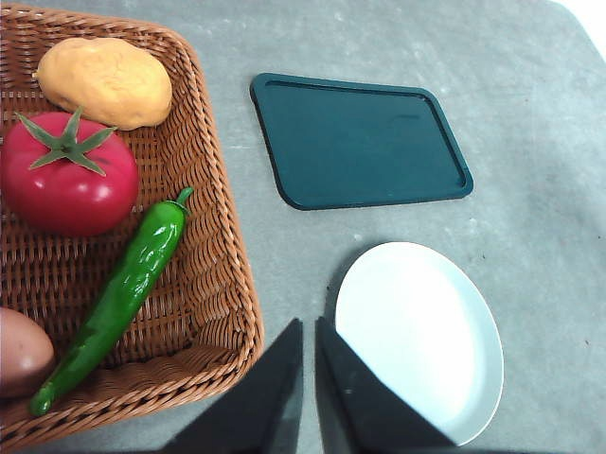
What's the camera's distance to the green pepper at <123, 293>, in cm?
It's about 28.3 cm away.

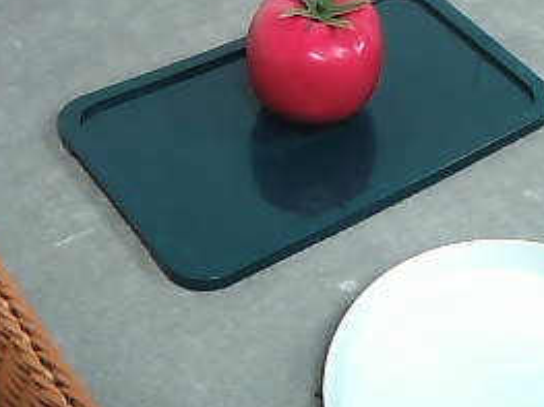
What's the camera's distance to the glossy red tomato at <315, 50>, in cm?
It's about 52.5 cm away.

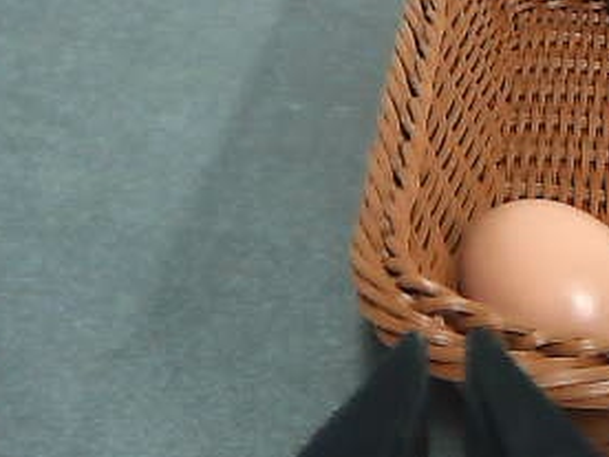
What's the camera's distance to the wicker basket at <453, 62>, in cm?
It's about 30.5 cm away.

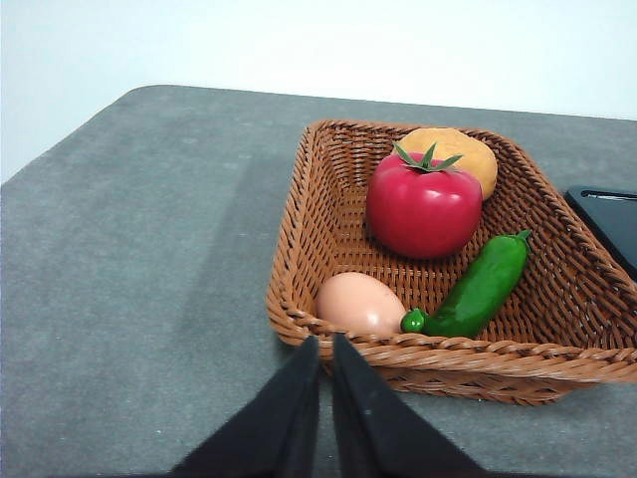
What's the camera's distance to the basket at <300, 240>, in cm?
It's about 26.5 cm away.

